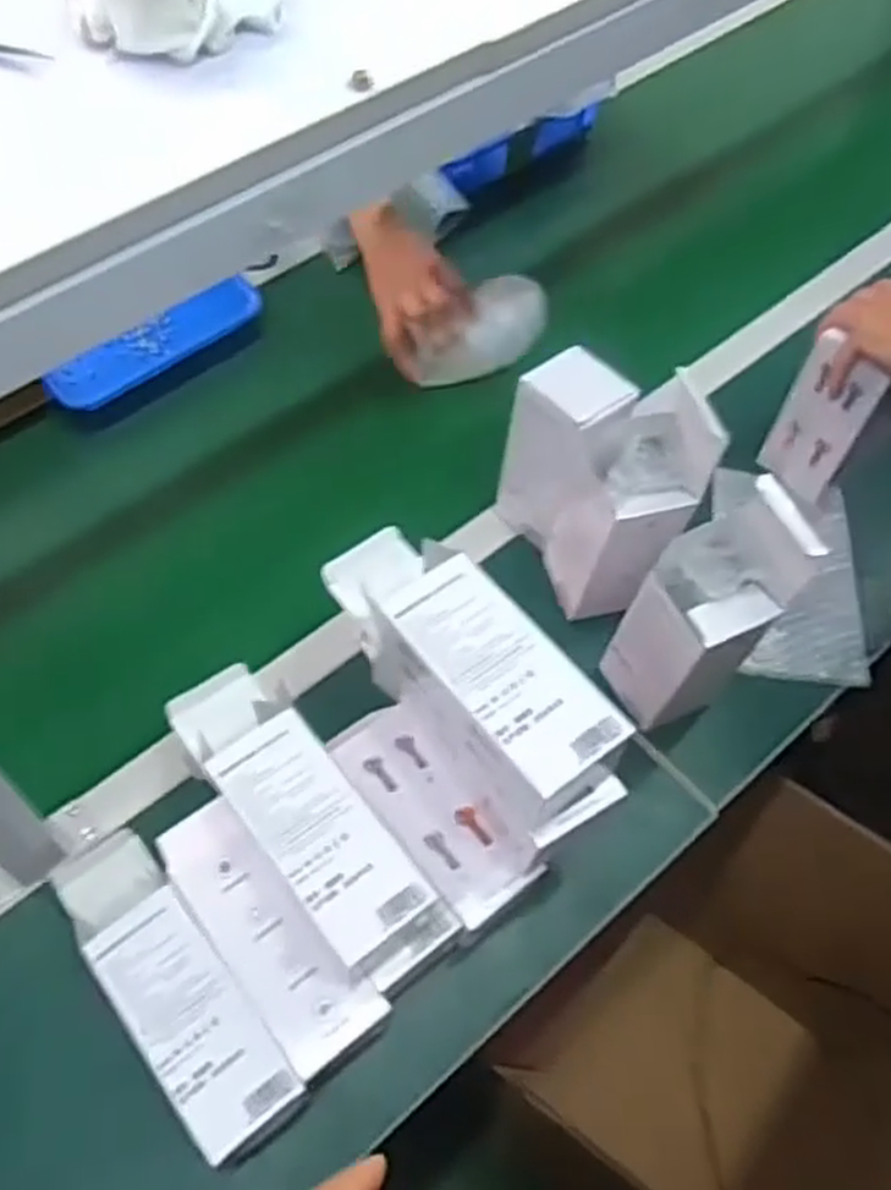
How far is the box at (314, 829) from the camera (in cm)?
65.5
